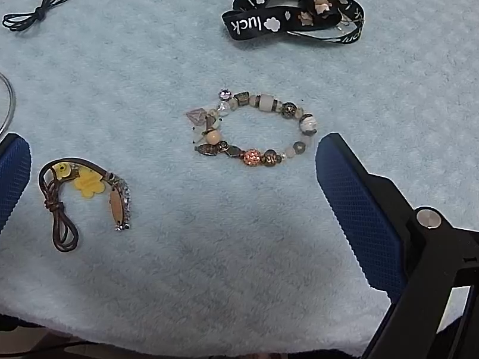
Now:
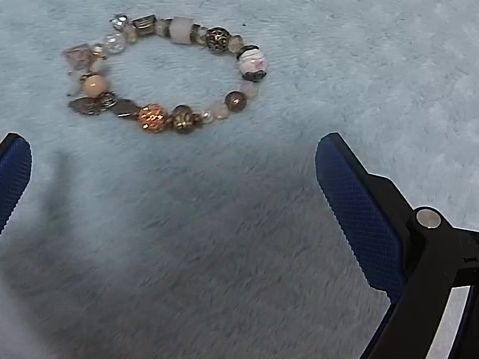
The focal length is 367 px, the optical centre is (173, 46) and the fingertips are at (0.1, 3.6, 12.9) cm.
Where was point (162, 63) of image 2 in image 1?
[253, 123]
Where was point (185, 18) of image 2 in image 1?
[268, 95]
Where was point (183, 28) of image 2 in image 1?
[267, 102]
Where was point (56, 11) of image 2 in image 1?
[176, 83]
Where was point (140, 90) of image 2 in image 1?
[241, 140]
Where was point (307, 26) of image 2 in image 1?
[338, 102]
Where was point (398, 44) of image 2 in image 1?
[393, 113]
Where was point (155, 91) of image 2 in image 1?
[250, 141]
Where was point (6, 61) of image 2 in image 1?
[142, 117]
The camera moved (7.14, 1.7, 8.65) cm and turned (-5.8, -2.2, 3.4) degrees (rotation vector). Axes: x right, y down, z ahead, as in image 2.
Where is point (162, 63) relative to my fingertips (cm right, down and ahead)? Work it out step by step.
Match in image 1: (253, 123)
Lens distortion: small
With the camera's turn undone = (253, 123) rotated by (5.8, 2.2, -3.4) degrees = (270, 80)
Shift in x = 270 - 162 = 108 px
Pixels from centre = 270 - 173 = 97 px
Depth = (focal length * move right - pixels from centre * move ahead) / shift = (367 * 7.14 - 97 * 8.65) / 108 = (2620.38 - 839.05) / 108 = 1781.33 / 108 = 16.5 cm
Right of the camera = (x - centre x) * depth / focal length = (162 - 173) * 16.5 / 367 = -0.5 cm
Down from the camera = (y - centre y) * depth / focal length = (63 - 46) * 16.5 / 367 = 0.8 cm
From the fingertips = (right, down, depth) - fingertips = (-0.5, 0.8, 16.5) - (0.1, 3.6, 12.9) = (-0.6, -2.8, 3.6) cm
Would closing now pinch that exact spot? no
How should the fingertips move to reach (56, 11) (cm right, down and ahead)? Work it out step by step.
Match in image 1: (176, 83)
Lens distortion: small
With the camera's turn undone = (176, 83) rotated by (5.8, 2.2, -3.4) degrees = (191, 45)
Shift in x = 191 - 56 = 135 px
Pixels from centre = 191 - 173 = 18 px
Depth = (focal length * move right - pixels from centre * move ahead) / shift = (367 * 7.14 - 18 * 8.65) / 135 = (2620.38 - 155.7) / 135 = 2464.68 / 135 = 18.3 cm
Right of the camera ≈ -6.0 cm
Down from the camera ≈ -1.8 cm
From the fingertips = (right, down, depth) - fingertips = (-6.0, -1.8, 18.3) - (0.1, 3.6, 12.9) = (-6.1, -5.4, 5.4) cm
Would closing now pinch that exact spot? no
